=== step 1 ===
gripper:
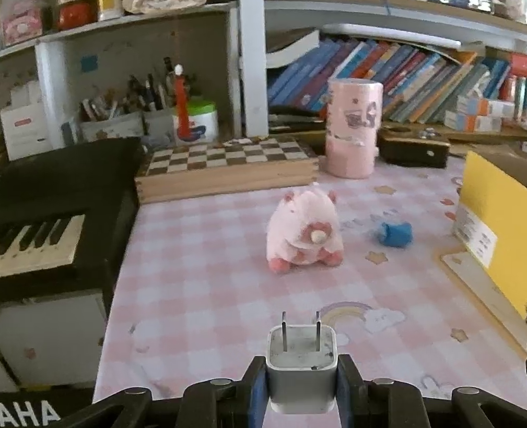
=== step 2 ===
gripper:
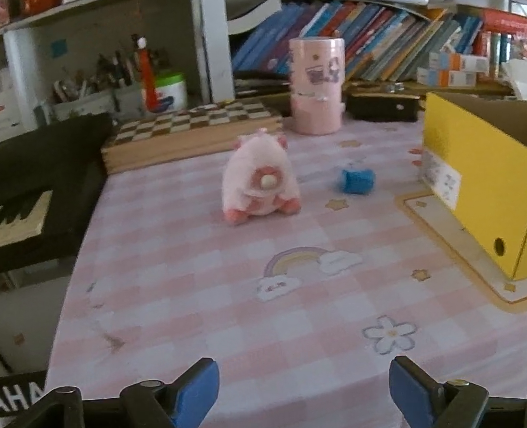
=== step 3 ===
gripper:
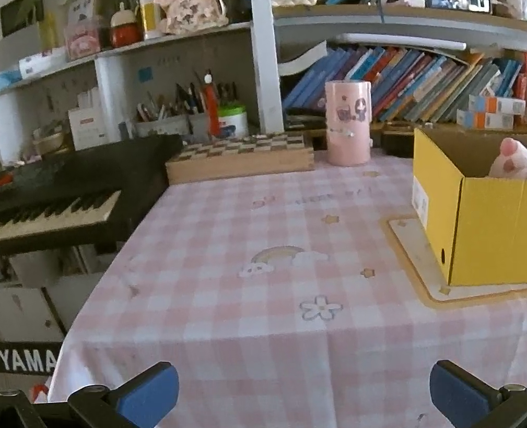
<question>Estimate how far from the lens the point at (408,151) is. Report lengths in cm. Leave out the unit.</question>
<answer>76.1</answer>
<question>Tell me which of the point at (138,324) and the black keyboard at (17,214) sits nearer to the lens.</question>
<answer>point at (138,324)</answer>
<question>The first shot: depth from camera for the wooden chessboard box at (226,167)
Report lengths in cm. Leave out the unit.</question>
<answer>59.6</answer>
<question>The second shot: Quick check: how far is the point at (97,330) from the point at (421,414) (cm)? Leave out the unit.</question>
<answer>28.3</answer>
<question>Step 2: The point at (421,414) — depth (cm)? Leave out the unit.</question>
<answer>9.1</answer>
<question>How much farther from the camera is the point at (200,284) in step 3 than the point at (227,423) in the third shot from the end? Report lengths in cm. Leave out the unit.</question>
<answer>33.1</answer>
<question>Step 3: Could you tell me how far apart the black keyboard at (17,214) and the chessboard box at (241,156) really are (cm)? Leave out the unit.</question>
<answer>51.2</answer>
